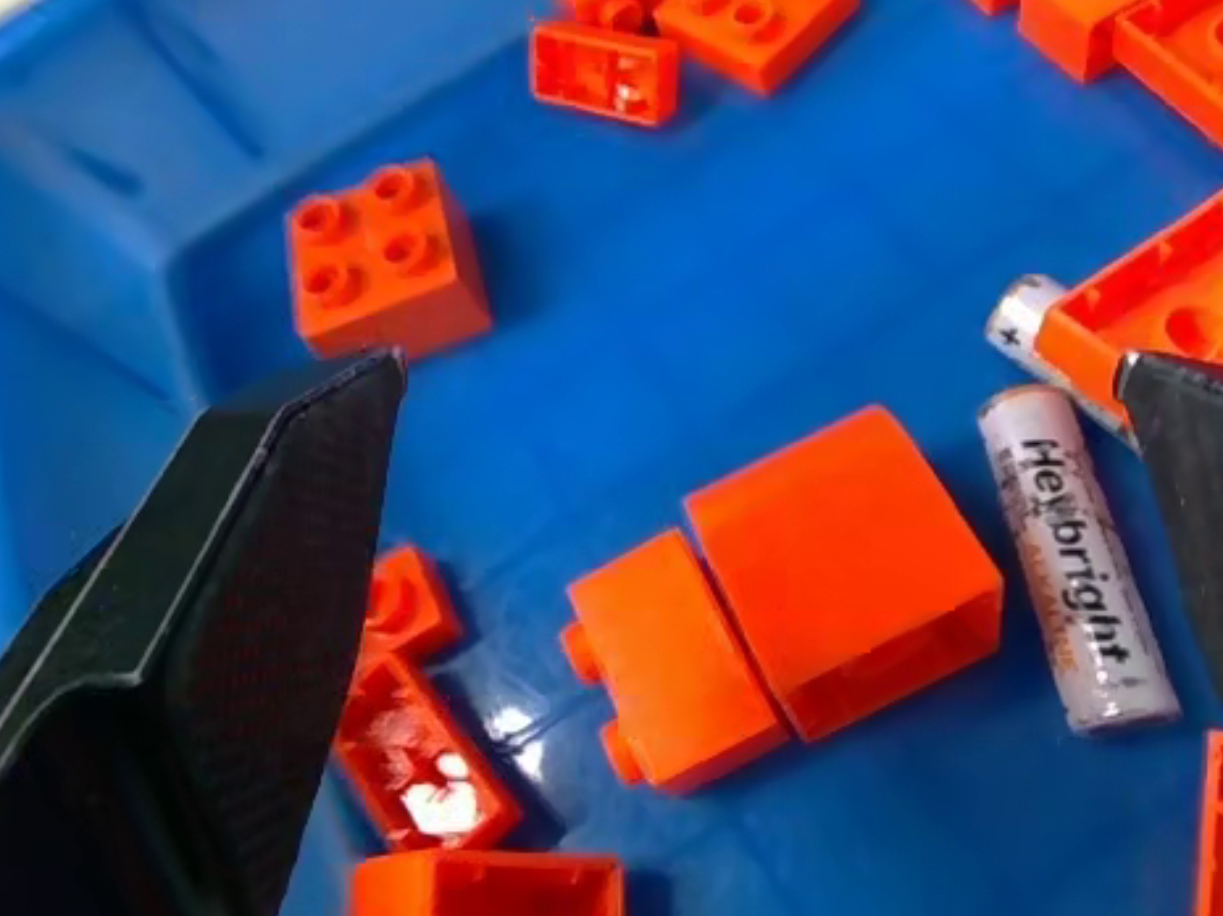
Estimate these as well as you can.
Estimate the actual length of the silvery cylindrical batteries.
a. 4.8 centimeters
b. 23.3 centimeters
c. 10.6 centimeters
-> a. 4.8 centimeters
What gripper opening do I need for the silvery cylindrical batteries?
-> 1.4 centimeters
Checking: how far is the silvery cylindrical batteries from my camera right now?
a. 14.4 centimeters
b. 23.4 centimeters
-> a. 14.4 centimeters
